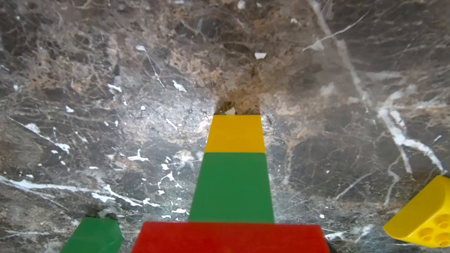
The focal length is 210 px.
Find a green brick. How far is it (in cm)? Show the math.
Location: (231, 198)
Edge pixels: (196, 186), (269, 188)
Size in pixels = sqrt((269 - 196)^2 + (188 - 186)^2) = 73 px
True size ≈ 3.1 cm
Depth = focal length * true size / size in pixels = 210 * 3.1 / 73 = 8.9 cm
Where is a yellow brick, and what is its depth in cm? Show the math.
Location: (235, 132)
Edge pixels: (209, 133), (262, 134)
Size in pixels = sqrt((262 - 209)^2 + (134 - 133)^2) = 53 px
True size ≈ 3.1 cm
Depth = focal length * true size / size in pixels = 210 * 3.1 / 53 = 12.3 cm
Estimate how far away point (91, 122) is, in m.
0.148
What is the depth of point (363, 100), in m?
0.131
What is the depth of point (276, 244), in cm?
6.8
